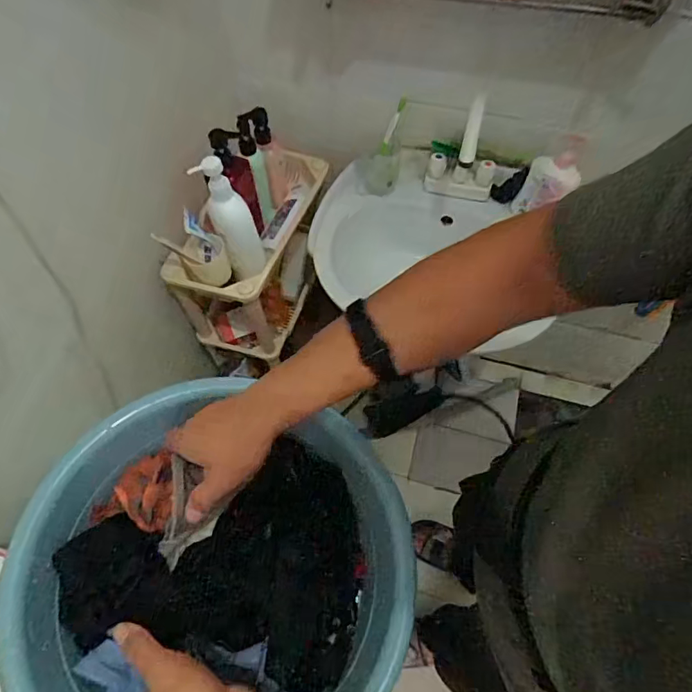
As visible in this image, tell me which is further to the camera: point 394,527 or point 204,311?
point 204,311

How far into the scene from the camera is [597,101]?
924 mm

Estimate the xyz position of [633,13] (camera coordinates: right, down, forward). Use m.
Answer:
(0.432, -0.499, 0.748)

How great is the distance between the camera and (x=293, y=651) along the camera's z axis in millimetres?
488

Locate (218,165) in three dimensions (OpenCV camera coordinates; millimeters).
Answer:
(-208, -294, 791)

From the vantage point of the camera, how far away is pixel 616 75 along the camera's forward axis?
2.858ft

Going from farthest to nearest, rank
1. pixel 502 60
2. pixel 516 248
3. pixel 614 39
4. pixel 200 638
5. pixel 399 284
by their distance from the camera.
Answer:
pixel 502 60 > pixel 614 39 > pixel 200 638 > pixel 399 284 > pixel 516 248

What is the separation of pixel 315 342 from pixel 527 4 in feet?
2.439

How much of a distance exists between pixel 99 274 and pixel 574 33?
3.399ft

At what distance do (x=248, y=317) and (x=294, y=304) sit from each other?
0.132 meters

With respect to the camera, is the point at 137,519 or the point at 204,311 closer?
the point at 137,519

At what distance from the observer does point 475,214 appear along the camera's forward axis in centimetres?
111.7

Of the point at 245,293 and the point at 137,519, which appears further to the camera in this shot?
the point at 245,293

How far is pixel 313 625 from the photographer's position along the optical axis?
502 millimetres

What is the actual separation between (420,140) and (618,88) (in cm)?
38.7

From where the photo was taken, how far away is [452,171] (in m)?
1.110

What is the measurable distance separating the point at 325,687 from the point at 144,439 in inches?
12.39

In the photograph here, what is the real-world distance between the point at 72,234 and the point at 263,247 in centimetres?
41.5

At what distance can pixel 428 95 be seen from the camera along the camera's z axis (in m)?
1.019

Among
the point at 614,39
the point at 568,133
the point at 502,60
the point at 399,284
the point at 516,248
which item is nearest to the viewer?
the point at 516,248

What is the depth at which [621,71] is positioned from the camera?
0.860 m

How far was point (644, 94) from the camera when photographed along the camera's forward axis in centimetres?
89.5

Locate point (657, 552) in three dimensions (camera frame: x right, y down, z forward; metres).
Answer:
(0.267, 0.177, 0.420)
